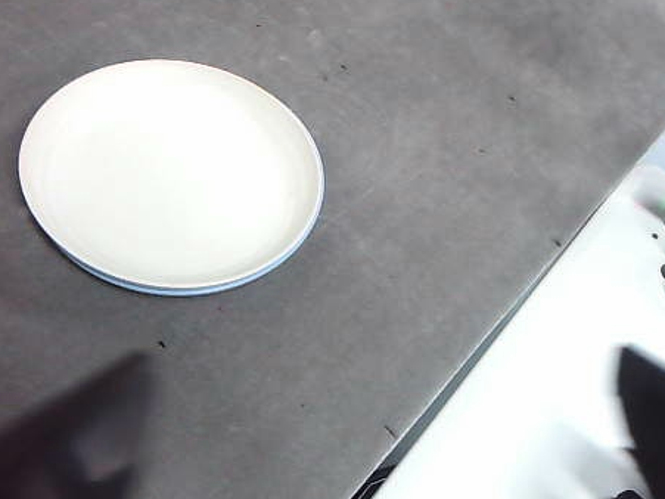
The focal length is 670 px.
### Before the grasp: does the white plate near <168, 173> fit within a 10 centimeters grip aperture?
No.

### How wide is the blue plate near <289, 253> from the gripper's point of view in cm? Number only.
21.1

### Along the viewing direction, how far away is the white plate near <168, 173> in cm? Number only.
50.1

